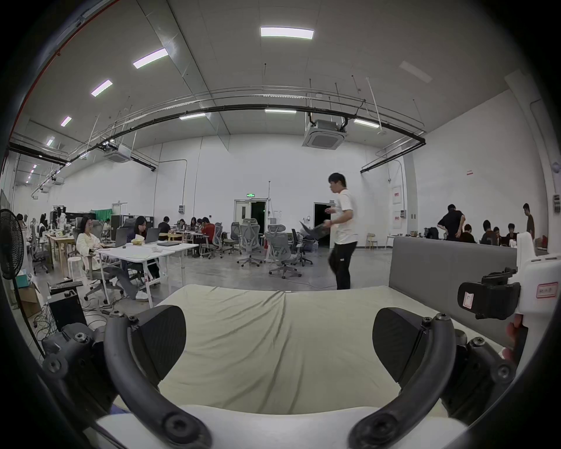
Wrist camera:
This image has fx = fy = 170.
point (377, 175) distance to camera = 680.2 centimetres
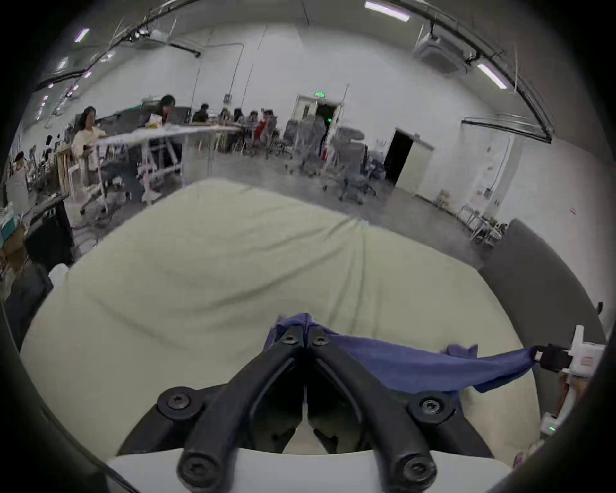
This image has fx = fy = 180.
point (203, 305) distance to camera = 34.1 centimetres
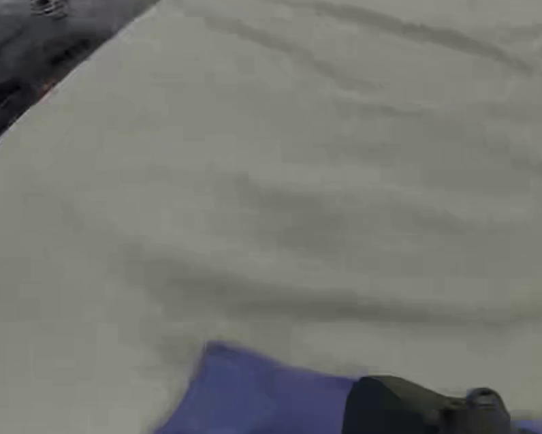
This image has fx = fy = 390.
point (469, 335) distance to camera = 27.7 centimetres
